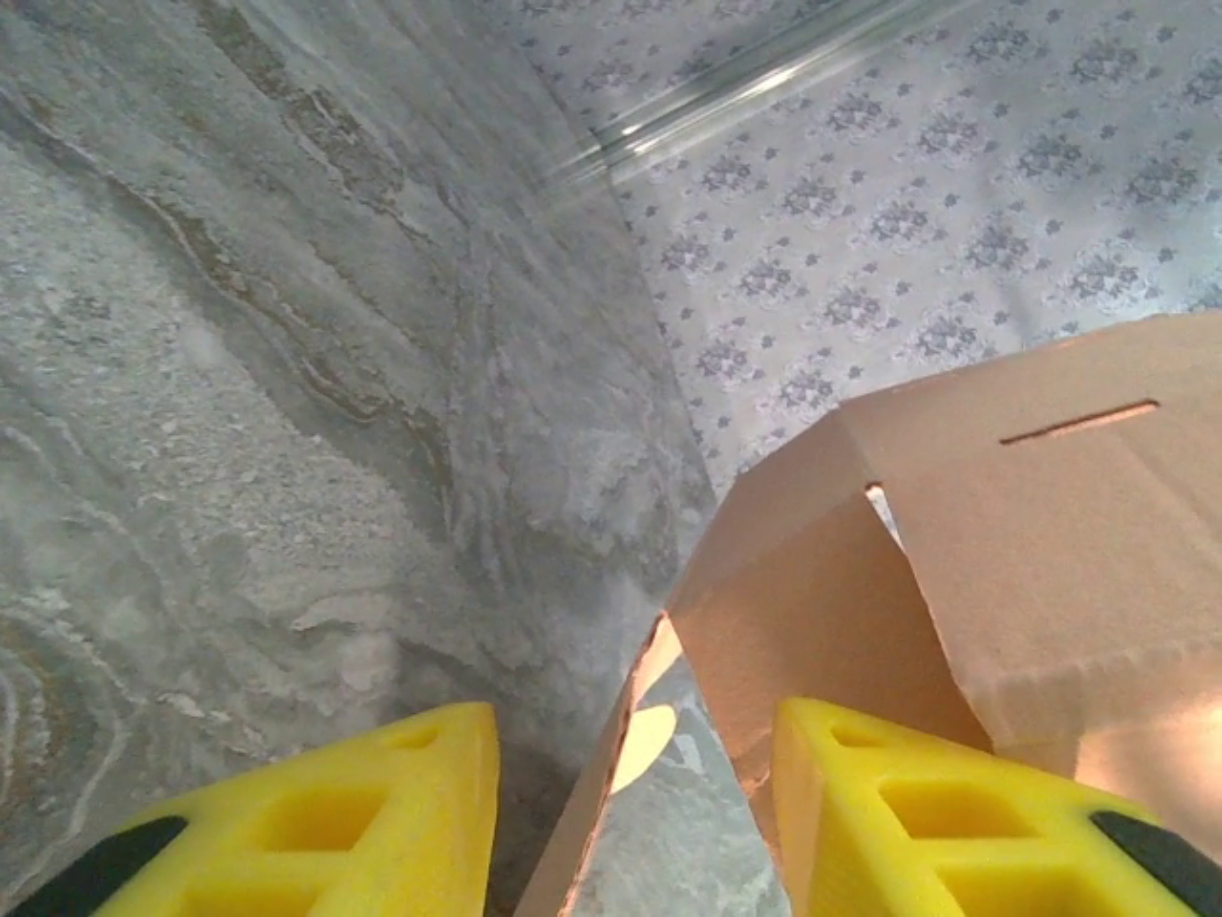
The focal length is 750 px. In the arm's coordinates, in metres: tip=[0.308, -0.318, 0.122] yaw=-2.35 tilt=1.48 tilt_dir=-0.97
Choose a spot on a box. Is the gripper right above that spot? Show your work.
Box: pixel (993, 556)
Where the gripper would land: (630, 741)
Gap right in the picture ≈ 0.002 m
Gap up in the picture ≈ 0.013 m
Picture right, in the arm's axes = (cos(yaw), sin(yaw)) = (cos(-2.35), sin(-2.35)) = (-0.703, -0.711)
Picture up, in the arm's axes = (-sin(yaw), cos(yaw)) = (0.711, -0.703)
Move = gap right · picture right + gap up · picture up = 0.002 · (-0.703, -0.711) + 0.013 · (0.711, -0.703) = (0.008, -0.011) m
Goal = tip + move = (0.308, -0.318) + (0.008, -0.011) = (0.316, -0.329) m
Length of the move = √(0.008² + (-0.011)²) = 0.014 m
Lined up (within 0.02 m)? 0.014 < 0.02, so yes
